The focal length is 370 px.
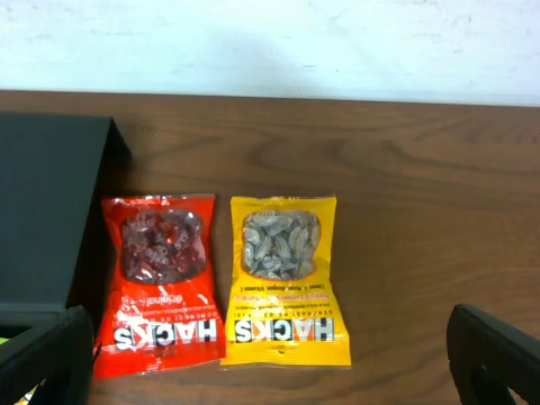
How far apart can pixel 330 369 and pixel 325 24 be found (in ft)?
1.22

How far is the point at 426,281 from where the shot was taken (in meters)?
0.38

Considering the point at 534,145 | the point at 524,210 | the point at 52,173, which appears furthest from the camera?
the point at 534,145

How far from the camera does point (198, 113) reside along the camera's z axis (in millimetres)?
453

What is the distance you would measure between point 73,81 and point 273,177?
296mm

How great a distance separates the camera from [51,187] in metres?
0.30

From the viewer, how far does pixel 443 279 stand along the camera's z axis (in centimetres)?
38.7

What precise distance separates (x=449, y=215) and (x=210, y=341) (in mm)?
298

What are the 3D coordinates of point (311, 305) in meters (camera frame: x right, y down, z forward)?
(0.037, 0.093, 0.332)

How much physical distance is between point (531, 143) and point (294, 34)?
34.3 centimetres

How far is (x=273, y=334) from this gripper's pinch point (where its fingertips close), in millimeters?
249

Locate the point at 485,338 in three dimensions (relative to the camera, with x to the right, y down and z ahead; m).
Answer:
(0.046, 0.029, 0.078)

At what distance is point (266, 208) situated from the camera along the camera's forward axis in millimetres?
381

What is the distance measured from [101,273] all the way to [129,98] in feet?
0.76

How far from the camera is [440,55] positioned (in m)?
0.46

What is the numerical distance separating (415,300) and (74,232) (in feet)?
1.07

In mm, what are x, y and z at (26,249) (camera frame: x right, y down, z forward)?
(-190, 36, 280)

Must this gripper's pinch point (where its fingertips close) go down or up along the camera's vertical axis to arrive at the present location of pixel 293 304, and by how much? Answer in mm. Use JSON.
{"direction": "down", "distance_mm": 58}

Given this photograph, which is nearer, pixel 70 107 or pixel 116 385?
pixel 116 385

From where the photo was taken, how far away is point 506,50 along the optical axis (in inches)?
18.13

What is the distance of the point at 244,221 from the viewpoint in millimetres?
373

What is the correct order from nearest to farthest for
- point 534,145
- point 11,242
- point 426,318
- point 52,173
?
point 11,242, point 52,173, point 426,318, point 534,145

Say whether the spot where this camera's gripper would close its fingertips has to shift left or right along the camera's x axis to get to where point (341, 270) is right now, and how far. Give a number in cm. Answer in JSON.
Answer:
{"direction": "right", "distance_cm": 7.6}

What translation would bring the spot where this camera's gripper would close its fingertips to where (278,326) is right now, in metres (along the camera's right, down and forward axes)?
(0.009, 0.078, 0.234)

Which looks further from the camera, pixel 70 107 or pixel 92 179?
pixel 70 107

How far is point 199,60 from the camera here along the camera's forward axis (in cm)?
45.7

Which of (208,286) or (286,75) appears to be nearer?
(208,286)
